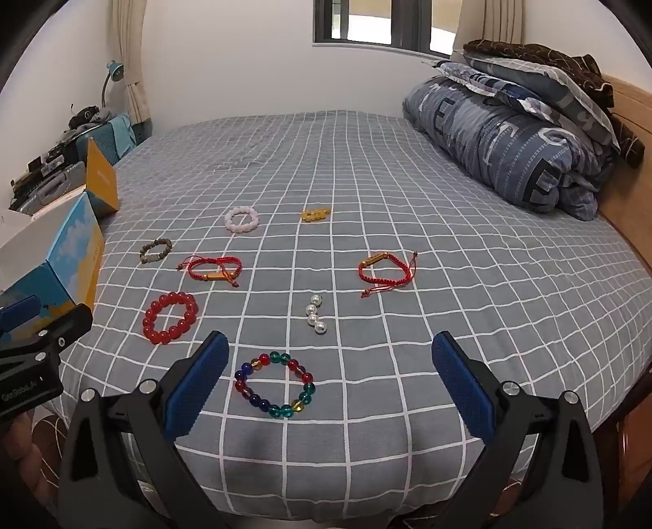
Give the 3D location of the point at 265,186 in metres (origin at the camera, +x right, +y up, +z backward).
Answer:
(-0.153, 0.181, -0.538)

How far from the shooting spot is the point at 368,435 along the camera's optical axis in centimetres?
16.3

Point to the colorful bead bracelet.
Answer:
(275, 385)

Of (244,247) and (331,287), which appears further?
(244,247)

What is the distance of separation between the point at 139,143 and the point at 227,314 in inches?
57.22

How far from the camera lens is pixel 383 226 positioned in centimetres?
39.6

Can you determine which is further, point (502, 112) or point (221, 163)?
point (221, 163)

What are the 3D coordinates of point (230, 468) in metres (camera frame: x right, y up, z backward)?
(-0.078, -0.155, -0.133)

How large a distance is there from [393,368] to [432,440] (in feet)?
0.25

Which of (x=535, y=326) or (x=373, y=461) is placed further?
(x=535, y=326)

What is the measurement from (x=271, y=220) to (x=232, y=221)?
7.0 centimetres

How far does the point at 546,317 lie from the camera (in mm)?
240

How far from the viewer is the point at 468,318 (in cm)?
25.7

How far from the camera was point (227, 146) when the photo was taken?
2.773 ft

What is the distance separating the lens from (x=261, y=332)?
0.785ft

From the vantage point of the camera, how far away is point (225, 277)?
0.953 feet

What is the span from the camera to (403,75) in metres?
0.94

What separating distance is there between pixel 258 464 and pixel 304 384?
82 mm
